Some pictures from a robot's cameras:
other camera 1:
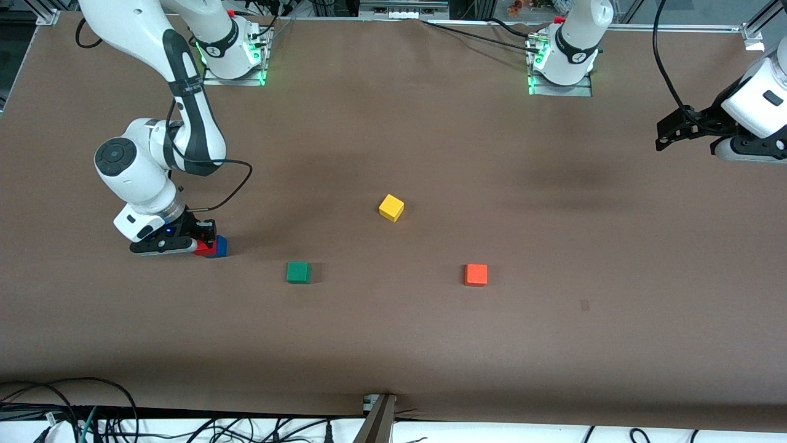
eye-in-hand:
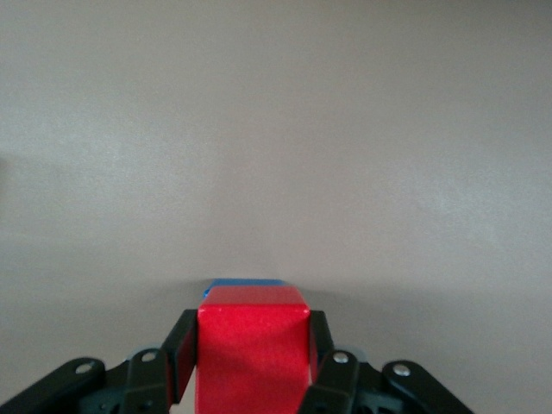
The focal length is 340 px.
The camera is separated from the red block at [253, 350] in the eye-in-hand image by 145 mm.
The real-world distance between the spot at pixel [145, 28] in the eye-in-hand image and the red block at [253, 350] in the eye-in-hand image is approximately 239 mm.
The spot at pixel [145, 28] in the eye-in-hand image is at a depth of 247 mm.
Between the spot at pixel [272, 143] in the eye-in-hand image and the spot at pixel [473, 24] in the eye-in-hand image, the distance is 189 mm.
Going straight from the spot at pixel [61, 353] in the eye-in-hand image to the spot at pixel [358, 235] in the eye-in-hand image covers 227 mm.
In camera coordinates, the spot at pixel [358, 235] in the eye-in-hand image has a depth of 248 mm.
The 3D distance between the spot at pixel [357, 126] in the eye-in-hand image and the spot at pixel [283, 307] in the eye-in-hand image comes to 160 mm.
